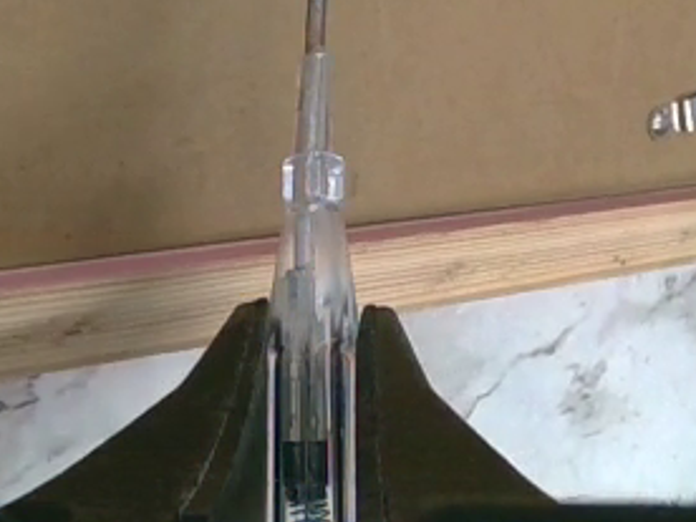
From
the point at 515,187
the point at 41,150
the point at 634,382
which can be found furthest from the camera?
the point at 634,382

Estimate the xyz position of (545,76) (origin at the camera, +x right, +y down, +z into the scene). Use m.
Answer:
(0.041, -0.038, 0.203)

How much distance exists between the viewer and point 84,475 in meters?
0.086

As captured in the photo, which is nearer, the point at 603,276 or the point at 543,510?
the point at 543,510

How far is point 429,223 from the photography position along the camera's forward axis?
0.652 ft

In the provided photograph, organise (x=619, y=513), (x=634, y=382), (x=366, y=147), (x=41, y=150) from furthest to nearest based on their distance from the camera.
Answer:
(x=634, y=382) → (x=366, y=147) → (x=41, y=150) → (x=619, y=513)

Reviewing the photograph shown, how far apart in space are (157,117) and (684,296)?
5.98 inches

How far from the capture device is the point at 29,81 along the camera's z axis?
6.12 inches

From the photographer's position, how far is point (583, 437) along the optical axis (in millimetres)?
249

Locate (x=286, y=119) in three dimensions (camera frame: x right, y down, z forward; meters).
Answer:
(-0.011, -0.025, 0.176)

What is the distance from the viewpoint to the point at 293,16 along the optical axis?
0.173m

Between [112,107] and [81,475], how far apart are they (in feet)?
0.293

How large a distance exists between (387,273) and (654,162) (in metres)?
0.073

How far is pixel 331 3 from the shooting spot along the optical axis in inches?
6.99

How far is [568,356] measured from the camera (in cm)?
24.0

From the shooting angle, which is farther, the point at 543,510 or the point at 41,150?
the point at 41,150

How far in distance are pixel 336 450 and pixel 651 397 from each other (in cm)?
15.8

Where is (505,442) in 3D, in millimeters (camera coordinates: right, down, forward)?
(38, 43, 238)

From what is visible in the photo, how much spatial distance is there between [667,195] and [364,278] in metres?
0.080

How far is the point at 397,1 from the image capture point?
0.183m

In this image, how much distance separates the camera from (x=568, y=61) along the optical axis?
0.673 ft

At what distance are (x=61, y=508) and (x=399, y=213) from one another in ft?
0.414

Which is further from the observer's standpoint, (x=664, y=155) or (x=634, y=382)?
(x=634, y=382)
